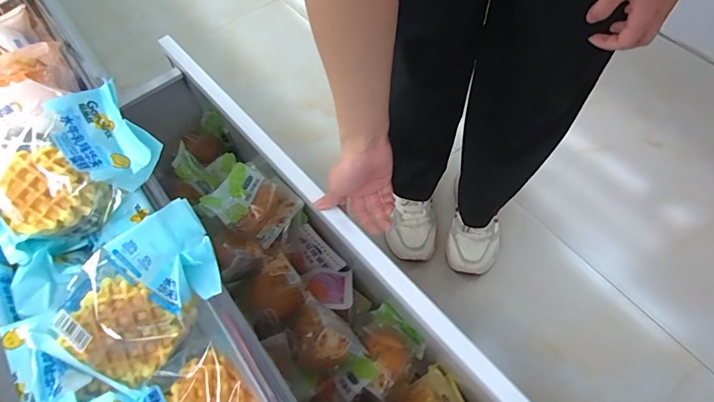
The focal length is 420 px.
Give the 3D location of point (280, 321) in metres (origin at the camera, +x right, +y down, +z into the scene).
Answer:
(-0.102, 0.162, 0.567)

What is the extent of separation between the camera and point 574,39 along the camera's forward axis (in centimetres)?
55.9

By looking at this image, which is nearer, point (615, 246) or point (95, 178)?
point (95, 178)

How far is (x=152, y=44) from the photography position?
1.195 meters

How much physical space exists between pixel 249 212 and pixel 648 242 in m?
0.828

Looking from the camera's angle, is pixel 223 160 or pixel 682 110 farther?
pixel 682 110

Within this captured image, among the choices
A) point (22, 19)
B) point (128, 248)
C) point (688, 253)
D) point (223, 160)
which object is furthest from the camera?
point (688, 253)

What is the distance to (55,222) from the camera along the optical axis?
13.84 inches

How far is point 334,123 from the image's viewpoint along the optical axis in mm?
1021

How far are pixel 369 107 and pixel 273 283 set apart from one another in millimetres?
288

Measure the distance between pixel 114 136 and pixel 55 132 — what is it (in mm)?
44

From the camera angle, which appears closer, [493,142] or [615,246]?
[493,142]

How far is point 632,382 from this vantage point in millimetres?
721

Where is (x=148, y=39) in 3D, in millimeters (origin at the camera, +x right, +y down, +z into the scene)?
(-579, -450, 1177)

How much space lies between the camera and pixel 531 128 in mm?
684

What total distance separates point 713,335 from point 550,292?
27.6 centimetres

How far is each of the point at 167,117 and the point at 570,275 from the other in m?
0.873

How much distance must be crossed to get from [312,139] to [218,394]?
73.2 centimetres

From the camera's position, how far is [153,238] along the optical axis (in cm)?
33.7

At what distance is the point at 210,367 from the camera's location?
0.347 metres

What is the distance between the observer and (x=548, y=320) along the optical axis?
88.3 centimetres

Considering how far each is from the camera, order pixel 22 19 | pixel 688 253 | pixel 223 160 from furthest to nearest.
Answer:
pixel 688 253
pixel 223 160
pixel 22 19

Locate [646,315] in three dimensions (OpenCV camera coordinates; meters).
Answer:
(0.557, 0.220, 0.810)
